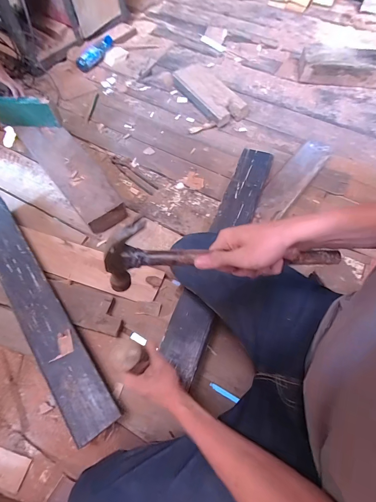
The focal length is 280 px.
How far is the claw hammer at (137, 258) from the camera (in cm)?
35.7
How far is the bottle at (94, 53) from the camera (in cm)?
128.2
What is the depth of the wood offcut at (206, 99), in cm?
116.4
